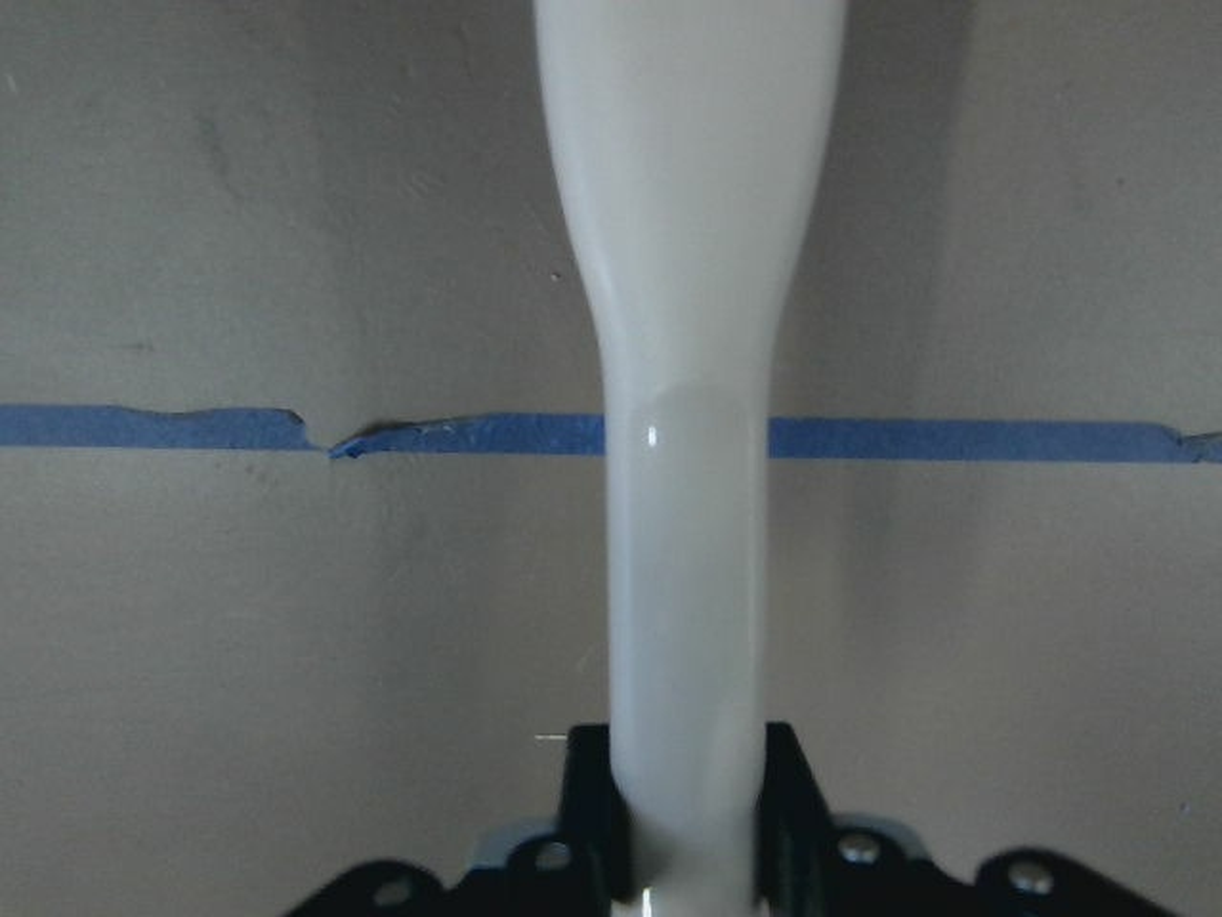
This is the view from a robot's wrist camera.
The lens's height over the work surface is 0.172 m.
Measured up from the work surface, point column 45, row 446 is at 0.000 m.
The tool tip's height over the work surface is 0.059 m.
